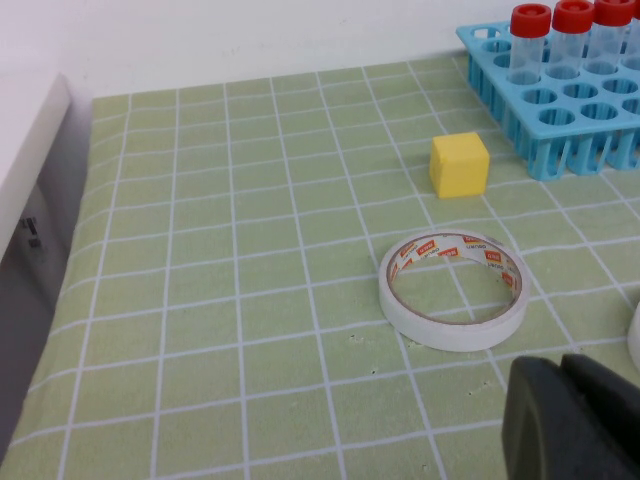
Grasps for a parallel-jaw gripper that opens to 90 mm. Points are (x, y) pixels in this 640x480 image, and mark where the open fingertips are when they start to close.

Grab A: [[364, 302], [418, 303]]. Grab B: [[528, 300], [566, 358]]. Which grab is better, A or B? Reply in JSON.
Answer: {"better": "A", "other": "finger_hits_object"}

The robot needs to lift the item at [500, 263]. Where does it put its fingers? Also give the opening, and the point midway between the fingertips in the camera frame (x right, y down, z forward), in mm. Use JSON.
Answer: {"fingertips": [[493, 295], [546, 300]], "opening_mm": 32, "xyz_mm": [126, 33, 390]}

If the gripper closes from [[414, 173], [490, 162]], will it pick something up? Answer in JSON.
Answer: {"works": true}

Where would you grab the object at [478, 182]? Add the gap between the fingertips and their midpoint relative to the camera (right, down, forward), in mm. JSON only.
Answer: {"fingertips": [[419, 180], [494, 171]], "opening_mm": 60, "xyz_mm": [109, -56, 491]}

